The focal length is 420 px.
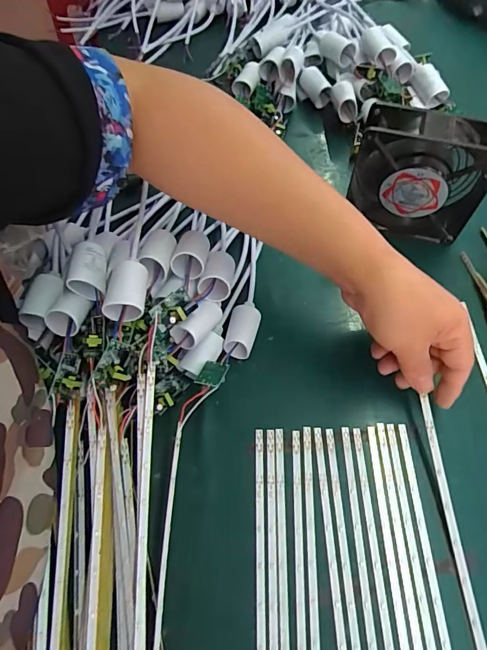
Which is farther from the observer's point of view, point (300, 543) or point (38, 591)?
point (300, 543)

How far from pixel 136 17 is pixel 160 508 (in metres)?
0.71

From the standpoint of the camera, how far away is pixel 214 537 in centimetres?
32.7

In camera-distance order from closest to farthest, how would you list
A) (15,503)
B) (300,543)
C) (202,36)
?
(15,503) < (300,543) < (202,36)

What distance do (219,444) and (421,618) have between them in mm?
191

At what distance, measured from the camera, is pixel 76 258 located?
13.05 inches

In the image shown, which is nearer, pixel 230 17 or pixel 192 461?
pixel 192 461

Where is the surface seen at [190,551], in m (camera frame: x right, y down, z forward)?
(-0.041, 0.176, 0.323)

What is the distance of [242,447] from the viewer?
0.35 metres

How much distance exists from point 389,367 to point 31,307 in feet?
0.98

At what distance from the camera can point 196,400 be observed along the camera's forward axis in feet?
1.10

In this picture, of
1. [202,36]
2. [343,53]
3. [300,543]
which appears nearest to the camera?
[300,543]

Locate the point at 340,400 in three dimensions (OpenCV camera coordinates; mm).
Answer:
(87, 68, 370)

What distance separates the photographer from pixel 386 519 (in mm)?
327

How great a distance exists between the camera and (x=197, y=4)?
0.64 m

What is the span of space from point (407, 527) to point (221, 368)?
19.4 centimetres

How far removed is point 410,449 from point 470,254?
0.723 ft

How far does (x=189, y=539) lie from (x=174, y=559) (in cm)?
1.7

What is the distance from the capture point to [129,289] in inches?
12.37

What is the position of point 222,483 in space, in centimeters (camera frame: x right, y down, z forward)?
(-1.7, 13.0, 34.2)

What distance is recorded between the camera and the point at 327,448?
351 mm

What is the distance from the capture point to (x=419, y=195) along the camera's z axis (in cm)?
39.5

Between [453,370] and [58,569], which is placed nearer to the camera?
[58,569]
